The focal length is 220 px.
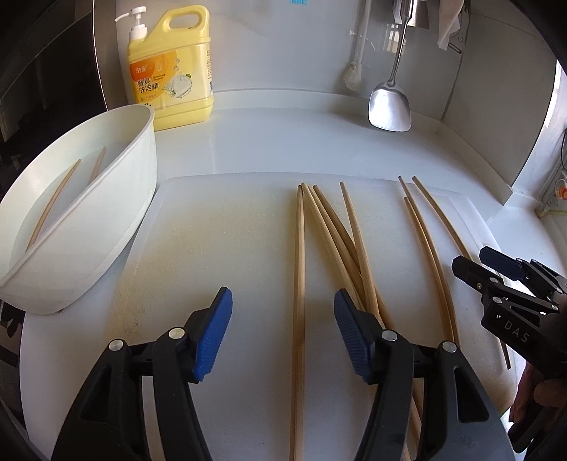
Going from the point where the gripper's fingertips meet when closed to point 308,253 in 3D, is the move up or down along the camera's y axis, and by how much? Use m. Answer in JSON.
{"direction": "up", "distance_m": 0.024}

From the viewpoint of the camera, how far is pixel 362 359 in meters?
0.067

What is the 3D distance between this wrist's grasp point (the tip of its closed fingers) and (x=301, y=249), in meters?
0.036

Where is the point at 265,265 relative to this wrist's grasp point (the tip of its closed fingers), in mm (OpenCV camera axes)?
(-11, -16, 13)

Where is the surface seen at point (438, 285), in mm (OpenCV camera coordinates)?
(120, 38, 135)

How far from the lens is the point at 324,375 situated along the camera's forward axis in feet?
0.330

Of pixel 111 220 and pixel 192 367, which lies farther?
pixel 111 220

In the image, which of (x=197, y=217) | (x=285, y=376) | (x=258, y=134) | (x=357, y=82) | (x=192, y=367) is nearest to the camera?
(x=192, y=367)

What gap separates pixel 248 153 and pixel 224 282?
0.173 m

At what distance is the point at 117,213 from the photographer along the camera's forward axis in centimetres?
12.4

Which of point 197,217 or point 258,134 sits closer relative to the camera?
point 197,217

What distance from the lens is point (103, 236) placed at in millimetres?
114

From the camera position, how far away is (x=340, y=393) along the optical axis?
0.093m

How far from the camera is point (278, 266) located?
0.143 m

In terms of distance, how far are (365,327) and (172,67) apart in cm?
38.1

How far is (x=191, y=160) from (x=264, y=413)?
25.7cm

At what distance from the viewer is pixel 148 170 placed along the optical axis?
160 millimetres

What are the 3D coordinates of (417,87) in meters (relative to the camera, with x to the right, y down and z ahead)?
(0.302, -0.338, 0.333)

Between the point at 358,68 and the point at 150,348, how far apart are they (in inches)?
18.84

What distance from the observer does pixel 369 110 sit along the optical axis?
321mm

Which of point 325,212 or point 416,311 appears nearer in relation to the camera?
point 416,311

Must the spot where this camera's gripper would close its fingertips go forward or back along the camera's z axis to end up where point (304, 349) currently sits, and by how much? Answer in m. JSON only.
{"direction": "back", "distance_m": 0.021}

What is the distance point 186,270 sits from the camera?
5.37 inches

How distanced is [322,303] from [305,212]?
0.078 metres

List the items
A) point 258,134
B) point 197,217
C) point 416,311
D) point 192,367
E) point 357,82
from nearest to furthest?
point 192,367 < point 416,311 < point 197,217 < point 258,134 < point 357,82

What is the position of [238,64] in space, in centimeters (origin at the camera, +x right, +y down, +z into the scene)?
(-8.2, -31.7, 29.9)

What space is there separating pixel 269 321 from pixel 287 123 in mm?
303
